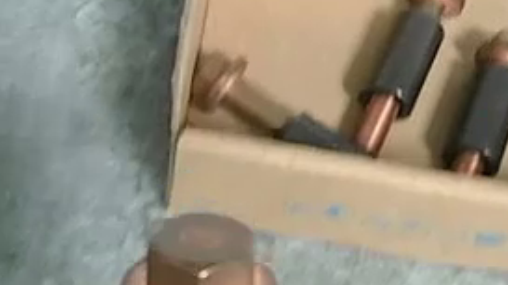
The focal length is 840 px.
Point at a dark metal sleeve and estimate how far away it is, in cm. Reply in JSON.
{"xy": [415, 45], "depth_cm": 28.3}
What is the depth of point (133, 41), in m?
0.284
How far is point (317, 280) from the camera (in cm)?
25.6
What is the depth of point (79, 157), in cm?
26.1
